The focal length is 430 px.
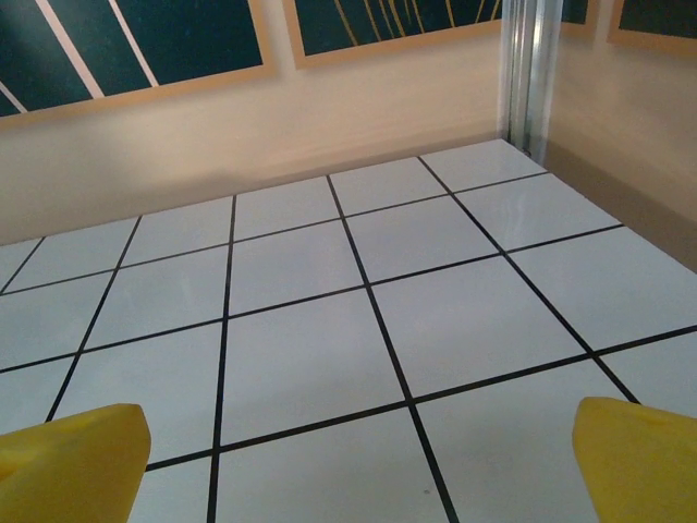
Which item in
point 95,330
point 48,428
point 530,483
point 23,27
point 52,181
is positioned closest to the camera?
point 48,428

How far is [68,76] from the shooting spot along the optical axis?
0.400 meters

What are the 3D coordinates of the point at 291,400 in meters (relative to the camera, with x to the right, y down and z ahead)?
(-0.030, 0.072, 0.230)

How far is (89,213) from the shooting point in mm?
468

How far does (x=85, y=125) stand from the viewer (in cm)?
42.3

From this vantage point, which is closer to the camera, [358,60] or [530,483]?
[530,483]

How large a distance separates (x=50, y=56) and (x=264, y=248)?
271 millimetres

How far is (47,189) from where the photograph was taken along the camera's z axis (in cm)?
44.8

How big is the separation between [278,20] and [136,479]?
42.2 cm

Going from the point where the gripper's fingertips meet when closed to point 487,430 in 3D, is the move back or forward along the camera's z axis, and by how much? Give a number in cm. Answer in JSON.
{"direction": "forward", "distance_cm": 10.6}

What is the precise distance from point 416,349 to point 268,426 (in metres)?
0.091

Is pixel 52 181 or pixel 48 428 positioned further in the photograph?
pixel 52 181

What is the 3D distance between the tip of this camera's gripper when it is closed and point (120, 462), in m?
0.048

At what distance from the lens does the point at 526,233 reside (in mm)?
320

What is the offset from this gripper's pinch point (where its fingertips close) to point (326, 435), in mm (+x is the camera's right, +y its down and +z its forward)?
(-13, 48, 117)

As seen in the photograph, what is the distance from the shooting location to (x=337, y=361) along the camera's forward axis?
24.7 centimetres

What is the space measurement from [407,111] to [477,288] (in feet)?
0.879

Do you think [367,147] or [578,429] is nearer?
[578,429]

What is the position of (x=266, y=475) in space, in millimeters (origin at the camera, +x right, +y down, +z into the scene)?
(-38, 96, 197)

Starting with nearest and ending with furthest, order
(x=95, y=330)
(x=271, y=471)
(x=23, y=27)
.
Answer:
1. (x=271, y=471)
2. (x=95, y=330)
3. (x=23, y=27)

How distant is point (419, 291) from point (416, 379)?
7.2 centimetres

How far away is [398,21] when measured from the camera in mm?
425

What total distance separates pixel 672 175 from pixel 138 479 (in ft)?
1.275

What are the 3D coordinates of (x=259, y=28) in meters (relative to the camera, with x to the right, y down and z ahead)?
(-0.084, -0.226, 0.407)

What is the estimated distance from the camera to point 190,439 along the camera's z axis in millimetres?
219

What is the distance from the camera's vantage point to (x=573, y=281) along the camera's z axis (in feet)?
0.889

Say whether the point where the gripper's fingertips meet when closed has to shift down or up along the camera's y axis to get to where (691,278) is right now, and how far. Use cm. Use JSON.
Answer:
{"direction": "up", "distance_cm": 2.7}
